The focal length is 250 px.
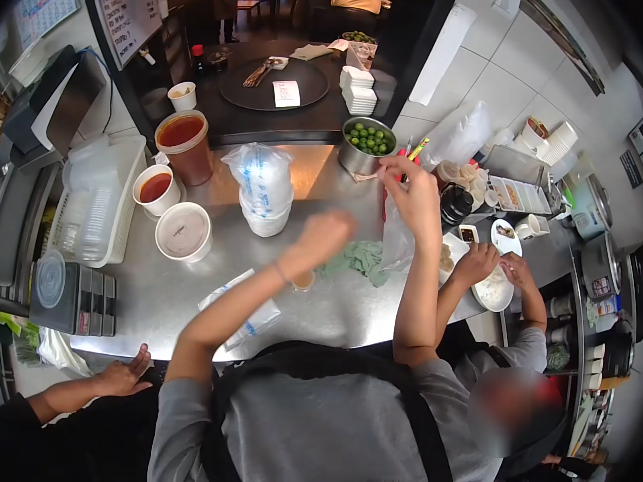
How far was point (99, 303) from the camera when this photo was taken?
40.2 cm

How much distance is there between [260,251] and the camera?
61.3 centimetres

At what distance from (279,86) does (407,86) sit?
16.37 inches

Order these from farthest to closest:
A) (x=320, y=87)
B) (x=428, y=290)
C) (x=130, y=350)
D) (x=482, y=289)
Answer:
(x=320, y=87)
(x=482, y=289)
(x=130, y=350)
(x=428, y=290)

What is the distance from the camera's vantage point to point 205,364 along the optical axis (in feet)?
0.926

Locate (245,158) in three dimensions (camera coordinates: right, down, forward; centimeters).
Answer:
(-11.9, -13.1, 36.2)

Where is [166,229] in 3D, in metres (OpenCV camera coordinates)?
(-0.351, -0.027, 0.482)

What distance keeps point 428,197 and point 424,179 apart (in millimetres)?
24

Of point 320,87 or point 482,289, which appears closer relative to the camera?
point 482,289

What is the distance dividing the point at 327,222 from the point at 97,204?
1.922 feet

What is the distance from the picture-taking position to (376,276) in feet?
1.967

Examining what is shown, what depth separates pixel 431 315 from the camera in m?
0.342

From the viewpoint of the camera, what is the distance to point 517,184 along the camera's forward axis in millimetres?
768

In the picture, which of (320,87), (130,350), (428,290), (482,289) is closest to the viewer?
(428,290)

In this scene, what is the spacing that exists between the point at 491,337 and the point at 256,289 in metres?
1.887

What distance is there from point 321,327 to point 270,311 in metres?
0.126

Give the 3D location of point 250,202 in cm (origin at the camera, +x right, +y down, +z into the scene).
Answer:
(-12.7, -7.0, 42.7)

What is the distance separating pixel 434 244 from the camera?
11.52 inches

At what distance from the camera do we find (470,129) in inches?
21.79

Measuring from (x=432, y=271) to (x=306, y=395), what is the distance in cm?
22.0

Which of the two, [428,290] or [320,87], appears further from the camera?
[320,87]

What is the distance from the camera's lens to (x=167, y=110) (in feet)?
2.026
